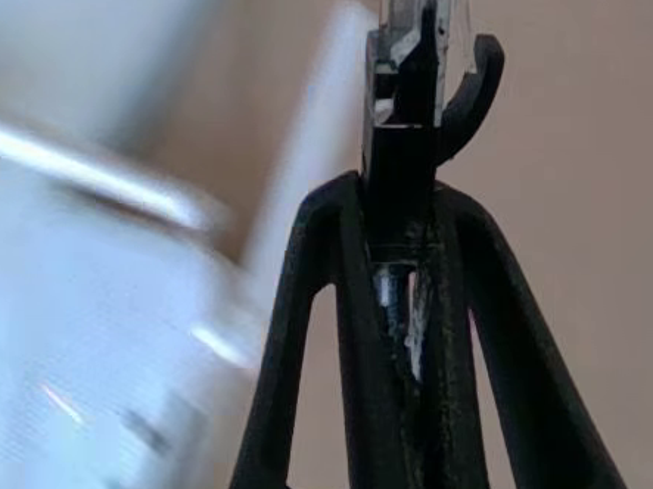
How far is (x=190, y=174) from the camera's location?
0.511m

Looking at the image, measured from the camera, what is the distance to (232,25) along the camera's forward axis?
0.517m

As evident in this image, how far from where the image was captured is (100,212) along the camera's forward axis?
1.611ft

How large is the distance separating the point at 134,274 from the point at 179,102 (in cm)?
9.8

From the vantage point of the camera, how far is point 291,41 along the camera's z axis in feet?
1.645

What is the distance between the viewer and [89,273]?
1.607 feet

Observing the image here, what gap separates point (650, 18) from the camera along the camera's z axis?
1.321ft

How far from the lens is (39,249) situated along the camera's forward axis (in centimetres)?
48.0

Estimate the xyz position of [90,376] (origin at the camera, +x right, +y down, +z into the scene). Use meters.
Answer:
(-0.119, 0.067, 0.475)

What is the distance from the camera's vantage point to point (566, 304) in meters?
0.388

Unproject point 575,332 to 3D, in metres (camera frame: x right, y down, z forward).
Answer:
(0.100, 0.035, 0.383)

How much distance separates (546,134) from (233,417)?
187 mm

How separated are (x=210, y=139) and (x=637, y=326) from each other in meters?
0.248

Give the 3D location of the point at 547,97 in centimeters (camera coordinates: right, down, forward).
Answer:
(9.6, -6.4, 41.8)

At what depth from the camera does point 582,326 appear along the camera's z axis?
382mm
